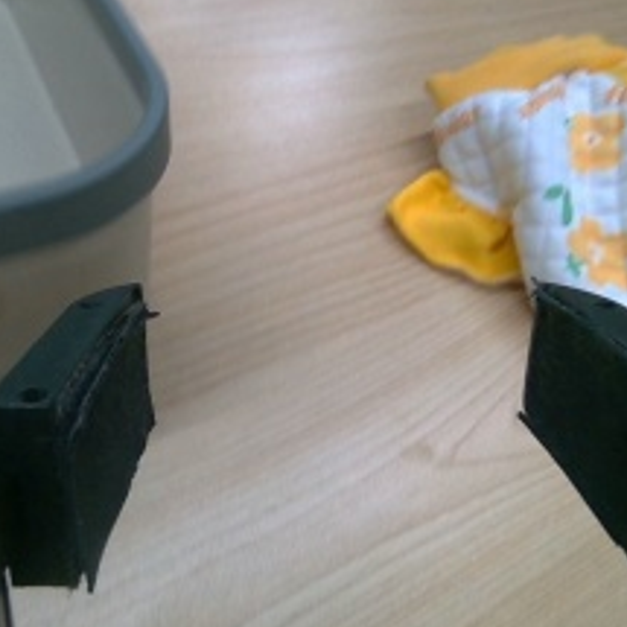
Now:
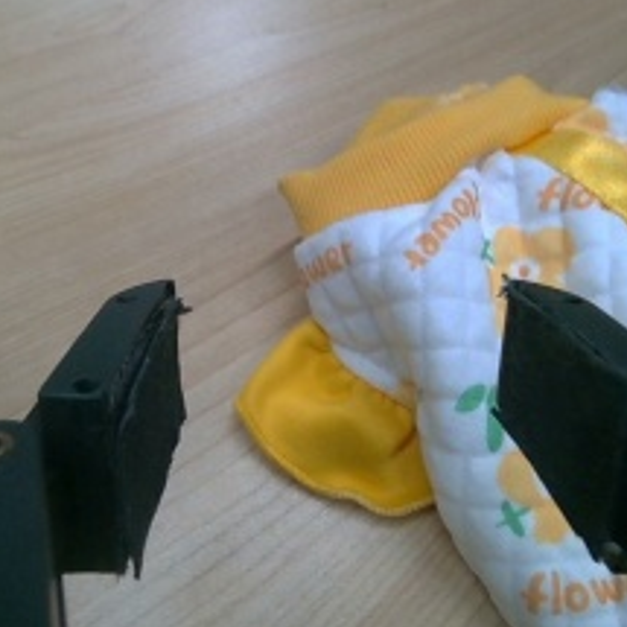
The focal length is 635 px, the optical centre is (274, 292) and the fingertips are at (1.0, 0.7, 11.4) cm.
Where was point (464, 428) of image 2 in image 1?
[548, 209]
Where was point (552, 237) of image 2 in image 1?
[611, 119]
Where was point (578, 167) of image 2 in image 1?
out of view
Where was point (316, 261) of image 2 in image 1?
[453, 120]
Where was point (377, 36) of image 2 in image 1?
[484, 26]
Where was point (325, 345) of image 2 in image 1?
[447, 185]
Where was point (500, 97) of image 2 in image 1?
[582, 42]
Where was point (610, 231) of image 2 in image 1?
out of view
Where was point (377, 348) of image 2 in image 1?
[486, 183]
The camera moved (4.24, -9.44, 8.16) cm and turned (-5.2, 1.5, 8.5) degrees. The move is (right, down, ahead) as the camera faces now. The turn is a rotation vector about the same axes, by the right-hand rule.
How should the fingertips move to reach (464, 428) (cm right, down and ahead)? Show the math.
In image 1: (548, 209)
Lens distortion: small
Without the rotation = (548, 209) rotated by (5.2, -1.5, -8.5) degrees = (514, 112)
Disparity in y = 112 - 428 = -316 px
Pixels from centre = 112 - 292 = -180 px
Depth = (focal length * move down - pixels from centre * move ahead) / disparity = (635 * (-9.44) - (-180) * 8.16) / (-316) = (-5994.4 - (-1468.8)) / (-316) = -4525.6 / (-316) = 14.3 cm
Right of the camera = (x - centre x) * depth / focal length = (464 - 274) * 14.3 / 635 = 4.3 cm
Down from the camera = (y - centre y) * depth / focal length = (428 - 292) * 14.3 / 635 = 3.1 cm
From the fingertips = (right, down, depth) - fingertips = (4.3, 3.1, 14.3) - (1.0, 0.7, 11.4) = (3.3, 2.4, 2.9) cm
Would closing now pinch that exact spot? no
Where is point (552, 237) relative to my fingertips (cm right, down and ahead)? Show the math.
In image 1: (611, 119)
Lens distortion: small
Without the rotation = (611, 119) rotated by (5.2, -1.5, -8.5) degrees = (567, 10)
Disparity in y = 10 - 237 = -227 px
Pixels from centre = 10 - 292 = -282 px
Depth = (focal length * move down - pixels from centre * move ahead) / disparity = (635 * (-9.44) - (-282) * 8.16) / (-227) = (-5994.4 - (-2301.12)) / (-227) = -3693.28 / (-227) = 16.3 cm
Right of the camera = (x - centre x) * depth / focal length = (552 - 274) * 16.3 / 635 = 7.1 cm
Down from the camera = (y - centre y) * depth / focal length = (237 - 292) * 16.3 / 635 = -1.4 cm
From the fingertips = (right, down, depth) - fingertips = (7.1, -1.4, 16.3) - (1.0, 0.7, 11.4) = (6.1, -2.1, 4.9) cm
Would closing now pinch that exact spot? no
